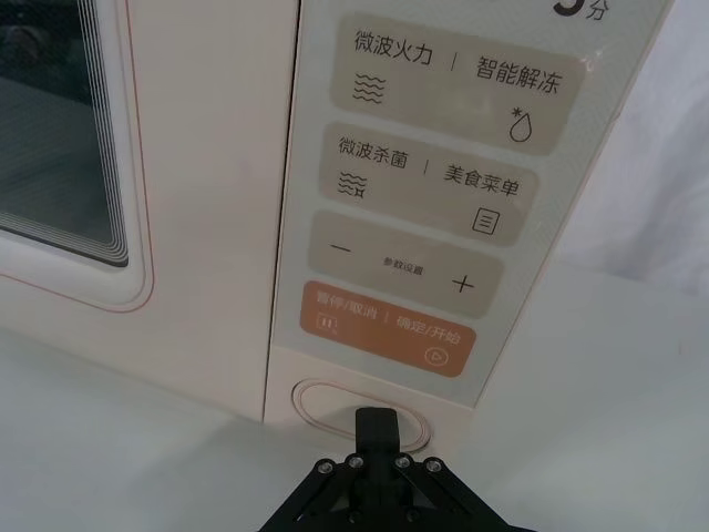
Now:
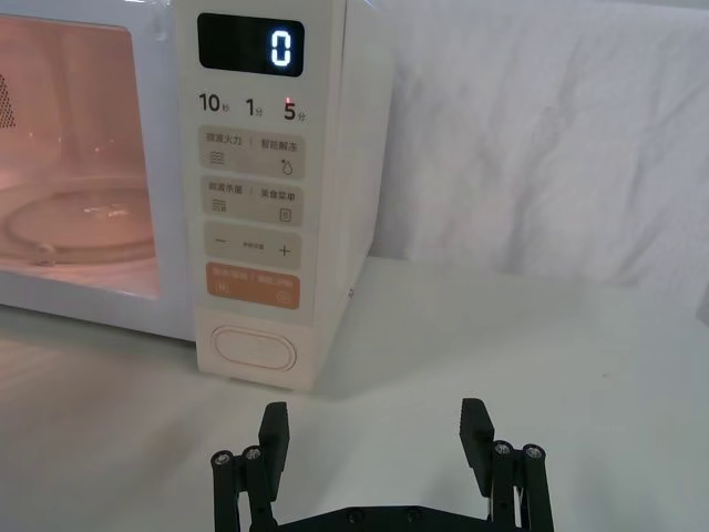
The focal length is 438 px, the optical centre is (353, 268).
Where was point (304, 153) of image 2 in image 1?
[571, 99]
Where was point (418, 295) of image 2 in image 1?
[539, 307]
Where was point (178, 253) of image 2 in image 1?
[257, 256]
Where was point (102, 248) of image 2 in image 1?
hidden
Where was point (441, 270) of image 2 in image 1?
[559, 271]
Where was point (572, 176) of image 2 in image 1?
out of view
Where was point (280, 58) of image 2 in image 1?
out of view
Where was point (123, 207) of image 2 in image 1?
hidden
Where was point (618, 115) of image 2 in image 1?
out of view
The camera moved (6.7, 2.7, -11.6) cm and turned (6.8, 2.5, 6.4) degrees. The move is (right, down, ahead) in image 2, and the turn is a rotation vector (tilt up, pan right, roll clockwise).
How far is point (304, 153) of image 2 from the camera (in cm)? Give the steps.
Same point in image 1: (571, 99)
Lens distortion: small
With the camera's turn undone = (571, 99) rotated by (-6.8, -2.5, -6.4) degrees = (524, 138)
Disparity in x = 524 - 304 = 220 px
Pixels from centre = 524 - 353 = 171 px
Depth = (focal length × move right - pixels from centre × move ahead) / disparity = (438 × 6.7 - 171 × (-11.6)) / 220 = (2934.6 - (-1983.6)) / 220 = 4918.2 / 220 = 22.4 cm
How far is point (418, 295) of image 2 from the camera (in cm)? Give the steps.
Same point in image 1: (539, 307)
Lens distortion: small
With the camera's turn undone = (539, 307) rotated by (-6.8, -2.5, -6.4) degrees = (525, 339)
Disparity in x = 525 - 418 = 107 px
Pixels from centre = 525 - 353 = 172 px
Depth = (focal length × move right - pixels from centre × move ahead) / disparity = (438 × 6.7 - 172 × (-11.6)) / 107 = (2934.6 - (-1995.2)) / 107 = 4929.8 / 107 = 46.1 cm
